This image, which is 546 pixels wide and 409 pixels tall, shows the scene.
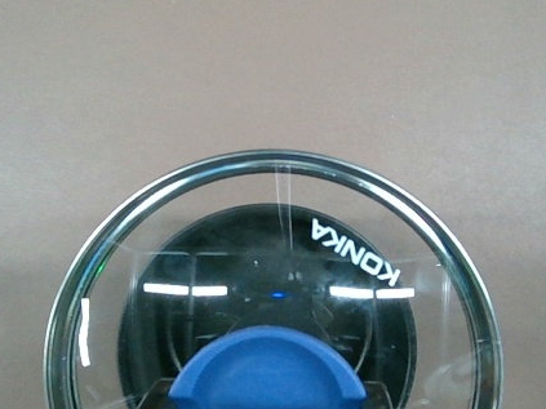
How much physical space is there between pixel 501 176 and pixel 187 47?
0.812 ft

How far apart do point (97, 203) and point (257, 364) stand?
0.848ft

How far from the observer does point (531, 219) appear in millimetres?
362

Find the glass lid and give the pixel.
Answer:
(287, 263)

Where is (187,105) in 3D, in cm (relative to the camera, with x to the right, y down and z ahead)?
(-6.0, -7.1, 36.8)

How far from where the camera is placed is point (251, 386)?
5.58 inches

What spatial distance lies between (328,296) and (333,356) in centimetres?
4.3

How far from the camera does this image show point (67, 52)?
37.0 centimetres

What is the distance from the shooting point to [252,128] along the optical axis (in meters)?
0.37

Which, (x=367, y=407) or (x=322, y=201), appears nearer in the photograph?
(x=367, y=407)

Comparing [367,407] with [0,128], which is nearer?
[367,407]

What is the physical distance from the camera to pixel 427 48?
36.7 cm

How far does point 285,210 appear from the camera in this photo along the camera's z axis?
0.19 meters

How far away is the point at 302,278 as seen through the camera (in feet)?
0.60

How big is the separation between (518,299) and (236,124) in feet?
0.81

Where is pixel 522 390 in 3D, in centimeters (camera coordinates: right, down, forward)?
(18.8, 14.0, 35.8)

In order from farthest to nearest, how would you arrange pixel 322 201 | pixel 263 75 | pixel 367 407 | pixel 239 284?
pixel 263 75 > pixel 322 201 > pixel 239 284 > pixel 367 407

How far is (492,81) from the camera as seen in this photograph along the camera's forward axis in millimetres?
366
